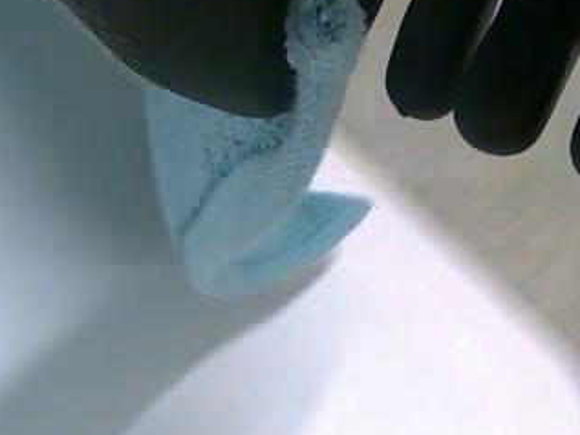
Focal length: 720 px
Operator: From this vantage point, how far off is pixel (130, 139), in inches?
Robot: 17.8
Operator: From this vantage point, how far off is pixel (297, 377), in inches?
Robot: 15.7
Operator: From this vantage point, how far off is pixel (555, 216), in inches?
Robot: 25.2
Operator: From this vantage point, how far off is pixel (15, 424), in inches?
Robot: 11.3
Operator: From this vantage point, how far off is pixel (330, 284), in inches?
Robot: 19.1
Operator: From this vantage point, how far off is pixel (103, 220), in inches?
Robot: 15.4
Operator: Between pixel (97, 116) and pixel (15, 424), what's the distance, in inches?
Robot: 8.3
